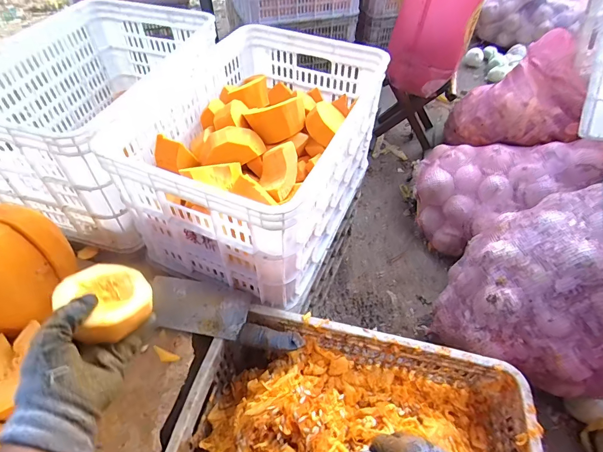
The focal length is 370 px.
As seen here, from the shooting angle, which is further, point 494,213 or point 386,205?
point 386,205

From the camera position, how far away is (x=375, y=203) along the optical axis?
1.25m

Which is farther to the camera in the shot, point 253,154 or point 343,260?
point 343,260

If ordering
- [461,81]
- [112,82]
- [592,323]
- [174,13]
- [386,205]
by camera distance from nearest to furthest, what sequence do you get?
[592,323] → [174,13] → [112,82] → [386,205] → [461,81]

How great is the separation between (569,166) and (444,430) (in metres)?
0.81

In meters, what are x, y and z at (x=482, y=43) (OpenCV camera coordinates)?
(1.081, -1.093, 2.188)

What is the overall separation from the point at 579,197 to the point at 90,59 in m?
1.21

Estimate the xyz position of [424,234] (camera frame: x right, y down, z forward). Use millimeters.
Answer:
(387, 28, 1150)

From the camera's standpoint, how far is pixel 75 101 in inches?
36.36

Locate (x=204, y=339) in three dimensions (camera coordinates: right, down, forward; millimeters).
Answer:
(-167, 195, 629)

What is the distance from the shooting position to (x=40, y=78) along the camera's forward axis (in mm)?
824

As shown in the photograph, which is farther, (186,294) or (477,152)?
(477,152)

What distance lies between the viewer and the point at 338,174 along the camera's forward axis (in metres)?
0.68

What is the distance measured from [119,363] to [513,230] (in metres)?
0.79

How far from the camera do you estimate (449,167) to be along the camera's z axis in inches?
42.80

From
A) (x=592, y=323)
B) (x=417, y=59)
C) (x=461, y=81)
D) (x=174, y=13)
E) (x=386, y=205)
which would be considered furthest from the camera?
(x=461, y=81)

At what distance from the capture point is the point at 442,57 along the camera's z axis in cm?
110.3

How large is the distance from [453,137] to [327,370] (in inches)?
42.07

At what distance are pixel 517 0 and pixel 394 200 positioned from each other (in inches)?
64.35

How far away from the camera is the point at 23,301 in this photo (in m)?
0.57

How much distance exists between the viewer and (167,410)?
56.7 centimetres

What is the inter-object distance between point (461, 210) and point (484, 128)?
1.160ft

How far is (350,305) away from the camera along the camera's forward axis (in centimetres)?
99.8
